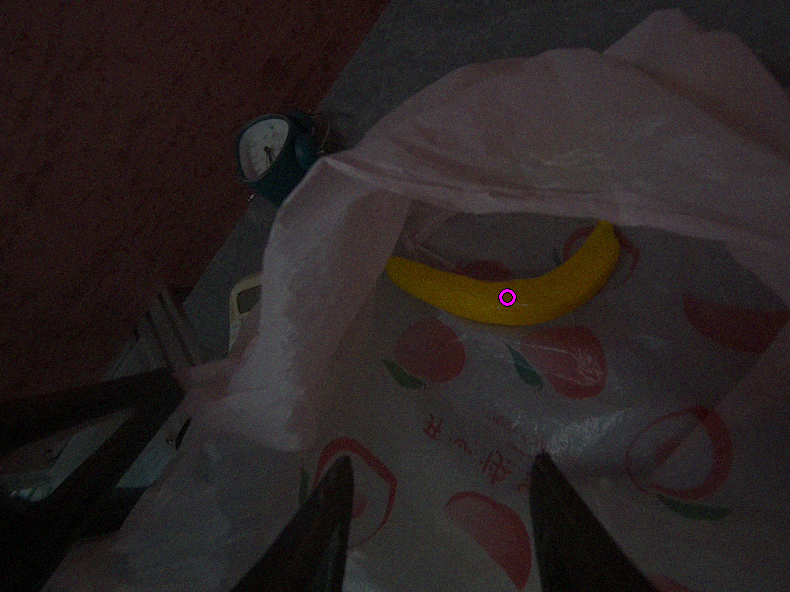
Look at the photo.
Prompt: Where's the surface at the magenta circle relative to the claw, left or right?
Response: right

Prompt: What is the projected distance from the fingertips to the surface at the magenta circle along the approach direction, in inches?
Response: 5.7

